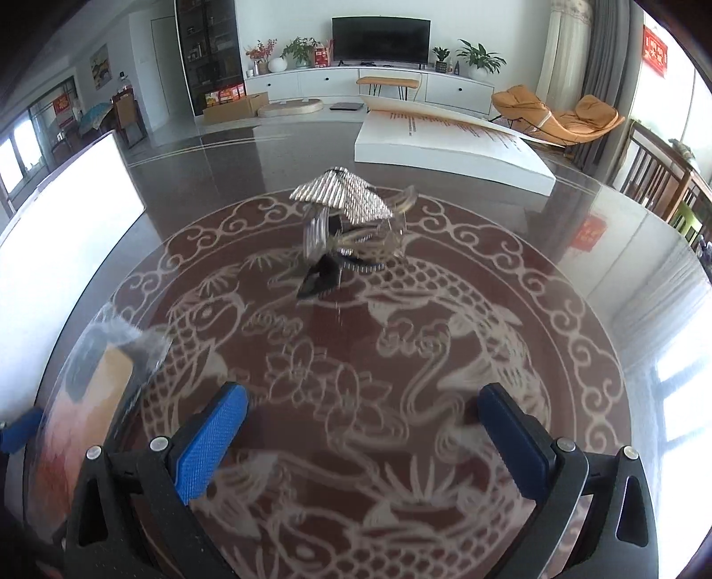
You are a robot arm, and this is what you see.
Find the depth of the point at <367, 512>.
Answer: 3.3 inches
I'd like to know the distance between the silver rhinestone hair clip @ <343, 223> and the white flat box @ <450, 143>.
Answer: 7.1 inches
How much distance separates the camera from the silver rhinestone hair clip @ <343, 223>?
Answer: 4.5 inches
